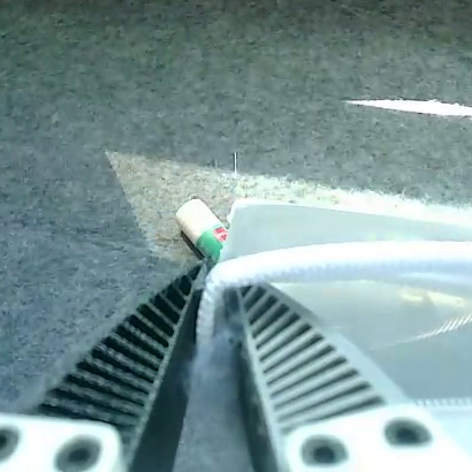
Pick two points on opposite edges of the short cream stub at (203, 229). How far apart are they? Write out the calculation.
Actual span ≈ 2.2 cm
Endpoints: (188, 242), (217, 218)
Apparent span = √((217 - 188)² + (242 - 218)²) = 38 px
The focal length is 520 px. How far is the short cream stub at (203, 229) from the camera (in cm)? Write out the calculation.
Depth = focal length × actual span / apparent span = 520 × 2.2 / 38 = 30.1 cm
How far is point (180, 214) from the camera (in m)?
0.313
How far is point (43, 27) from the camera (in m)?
0.399
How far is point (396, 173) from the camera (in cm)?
32.4
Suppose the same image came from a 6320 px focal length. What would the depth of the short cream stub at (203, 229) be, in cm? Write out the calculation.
Depth = focal length × actual span / apparent span = 6320 × 2.2 / 38 = 365.9 cm
